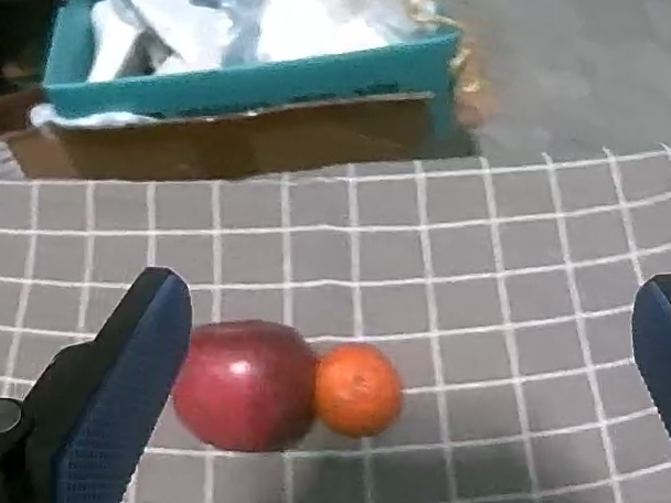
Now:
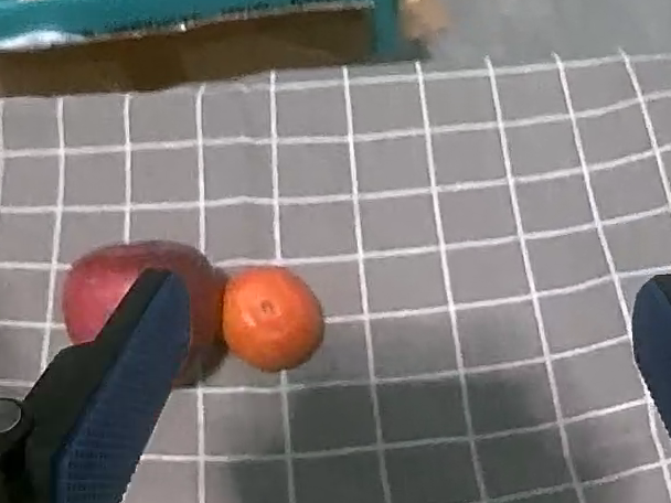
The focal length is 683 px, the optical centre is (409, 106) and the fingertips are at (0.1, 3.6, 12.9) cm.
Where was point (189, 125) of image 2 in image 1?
[275, 212]
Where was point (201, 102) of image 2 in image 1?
[286, 191]
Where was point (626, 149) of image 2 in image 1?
out of view
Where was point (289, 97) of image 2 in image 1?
[367, 188]
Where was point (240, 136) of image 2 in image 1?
[322, 224]
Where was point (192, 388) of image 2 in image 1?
[281, 452]
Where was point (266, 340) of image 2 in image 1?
[357, 411]
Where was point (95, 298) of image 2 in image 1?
[207, 373]
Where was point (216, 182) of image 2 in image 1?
[301, 265]
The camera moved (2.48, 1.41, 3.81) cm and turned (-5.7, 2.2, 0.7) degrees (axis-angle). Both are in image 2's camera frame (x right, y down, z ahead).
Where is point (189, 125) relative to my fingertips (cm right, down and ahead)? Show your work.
In image 1: (275, 212)
Lens distortion: too large to triangulate
Depth by eye ≈ 34.8 cm
Right of the camera ≈ -11.6 cm
Down from the camera ≈ 1.0 cm
From the fingertips = (right, down, depth) − fingertips = (-11.6, 1.0, 34.8) − (0.1, 3.6, 12.9) = (-11.7, -2.6, 21.9) cm
Would closing now pinch that exact spot? no
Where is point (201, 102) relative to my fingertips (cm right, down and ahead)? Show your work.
In image 1: (286, 191)
Lens distortion: too large to triangulate
Depth by eye ≈ 35.3 cm
Right of the camera ≈ -11.1 cm
Down from the camera ≈ -0.2 cm
From the fingertips = (right, down, depth) − fingertips = (-11.1, -0.2, 35.3) − (0.1, 3.6, 12.9) = (-11.2, -3.8, 22.4) cm
Would closing now pinch that exact spot? no
